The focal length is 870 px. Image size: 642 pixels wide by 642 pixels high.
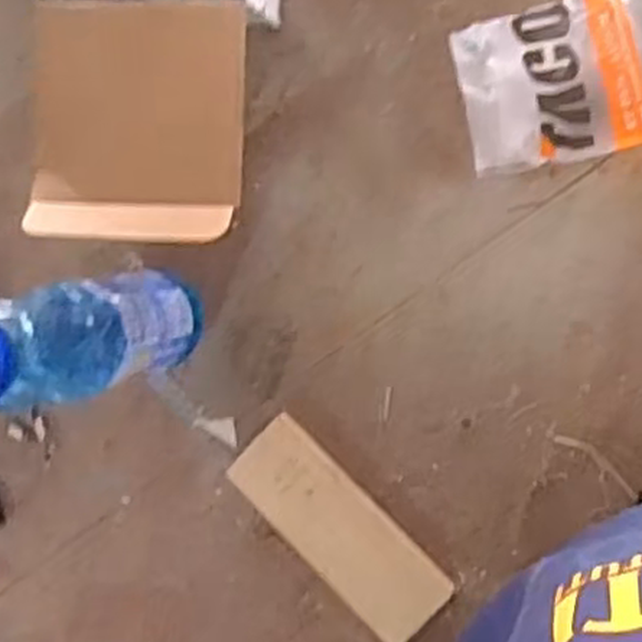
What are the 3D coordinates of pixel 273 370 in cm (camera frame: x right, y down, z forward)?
(-2.9, 3.0, 56.5)

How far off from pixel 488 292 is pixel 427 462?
4.43 inches

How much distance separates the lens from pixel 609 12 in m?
0.458

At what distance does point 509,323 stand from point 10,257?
0.332 metres

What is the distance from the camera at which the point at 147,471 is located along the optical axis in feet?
1.954

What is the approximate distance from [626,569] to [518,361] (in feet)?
0.570

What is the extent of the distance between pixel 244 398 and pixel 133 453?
85 millimetres

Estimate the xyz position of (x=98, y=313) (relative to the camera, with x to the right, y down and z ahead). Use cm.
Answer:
(-11.1, -0.5, 45.8)

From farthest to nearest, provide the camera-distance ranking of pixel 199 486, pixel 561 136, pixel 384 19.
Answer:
pixel 199 486 → pixel 384 19 → pixel 561 136

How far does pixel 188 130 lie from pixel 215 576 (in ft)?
0.954

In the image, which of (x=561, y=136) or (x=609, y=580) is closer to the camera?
(x=609, y=580)

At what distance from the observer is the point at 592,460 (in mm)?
520

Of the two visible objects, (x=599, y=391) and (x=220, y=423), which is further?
(x=220, y=423)

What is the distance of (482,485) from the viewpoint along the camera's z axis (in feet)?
1.759

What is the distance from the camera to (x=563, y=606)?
1.204 feet

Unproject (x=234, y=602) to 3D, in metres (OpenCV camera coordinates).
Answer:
(-0.054, 0.180, 0.588)

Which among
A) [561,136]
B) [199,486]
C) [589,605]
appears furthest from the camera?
[199,486]

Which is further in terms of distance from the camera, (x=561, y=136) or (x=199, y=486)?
(x=199, y=486)

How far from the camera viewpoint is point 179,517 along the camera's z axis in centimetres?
59.4

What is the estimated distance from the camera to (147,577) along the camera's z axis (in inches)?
23.85

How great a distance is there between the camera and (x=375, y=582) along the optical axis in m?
0.542

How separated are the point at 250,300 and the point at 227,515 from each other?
13.9 cm

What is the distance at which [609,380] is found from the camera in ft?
1.681
